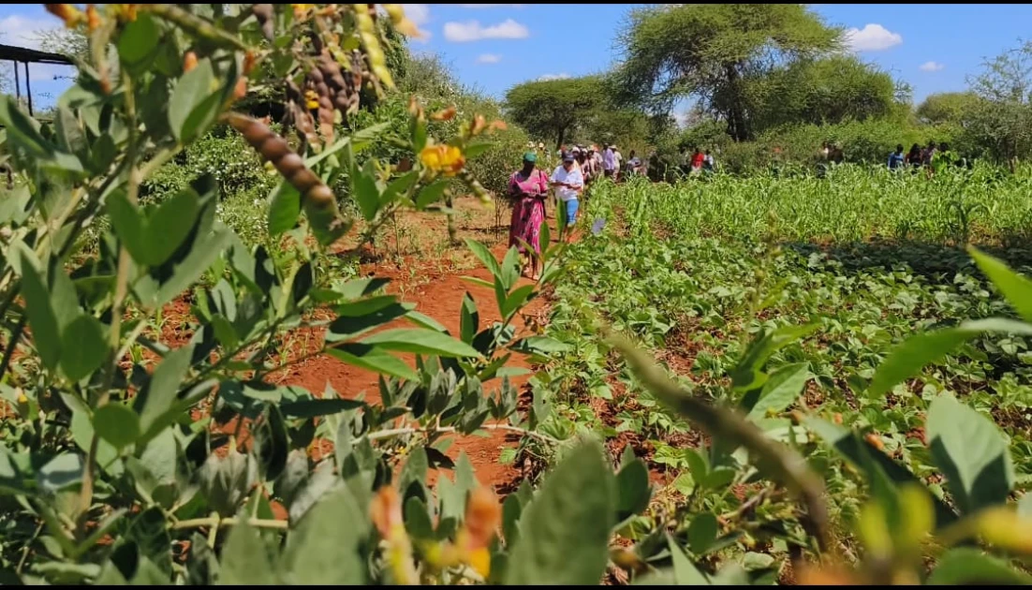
Question: Please, the length of the seed pod located at (282, 159)?
Answer: ~6.5 cm

Question: How broad is the seed pod located at (282, 159)?
Answer: ~1.1 cm

